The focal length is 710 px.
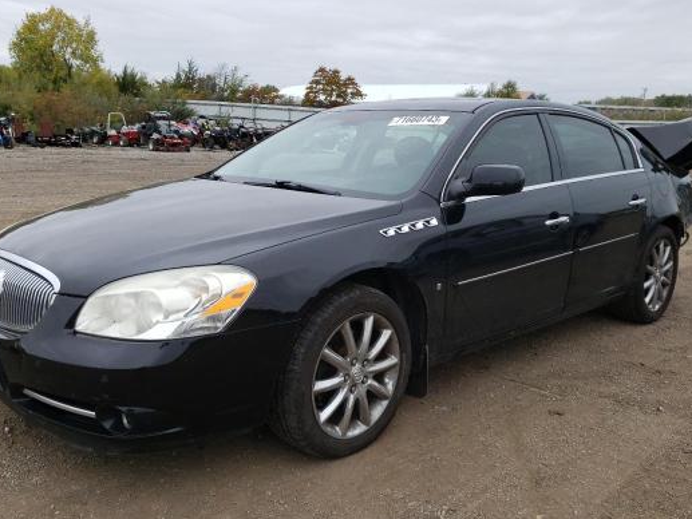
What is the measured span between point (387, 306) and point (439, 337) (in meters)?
0.47

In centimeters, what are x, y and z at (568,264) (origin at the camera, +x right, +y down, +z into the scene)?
(131, 3, 419)

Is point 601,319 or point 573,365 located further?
point 601,319

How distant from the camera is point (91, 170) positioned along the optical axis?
663 inches

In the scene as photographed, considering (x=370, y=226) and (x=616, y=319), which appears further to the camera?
(x=616, y=319)

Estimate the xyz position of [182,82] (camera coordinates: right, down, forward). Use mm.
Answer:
(-14999, -16278, 65190)

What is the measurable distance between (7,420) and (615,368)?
3394 millimetres

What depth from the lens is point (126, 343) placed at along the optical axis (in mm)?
2478

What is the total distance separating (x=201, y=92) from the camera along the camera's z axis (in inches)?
2508

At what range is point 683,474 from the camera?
3085 millimetres

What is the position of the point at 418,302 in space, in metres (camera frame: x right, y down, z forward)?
(0.34, 0.20, 3.33)

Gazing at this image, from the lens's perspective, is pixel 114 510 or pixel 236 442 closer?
pixel 114 510

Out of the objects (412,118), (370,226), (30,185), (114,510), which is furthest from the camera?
(30,185)

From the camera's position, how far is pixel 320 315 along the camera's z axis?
2.86 meters

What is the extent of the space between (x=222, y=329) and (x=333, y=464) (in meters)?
0.86

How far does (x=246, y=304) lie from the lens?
8.65ft

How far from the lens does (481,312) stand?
3.65 meters

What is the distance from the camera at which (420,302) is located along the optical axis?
10.9 feet

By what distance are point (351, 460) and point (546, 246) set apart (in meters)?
1.71

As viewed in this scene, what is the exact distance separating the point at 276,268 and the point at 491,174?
123 cm

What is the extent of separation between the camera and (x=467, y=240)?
3.49 metres

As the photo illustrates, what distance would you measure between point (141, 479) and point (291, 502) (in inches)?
25.1

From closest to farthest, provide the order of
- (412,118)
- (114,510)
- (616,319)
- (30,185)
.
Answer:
(114,510) → (412,118) → (616,319) → (30,185)
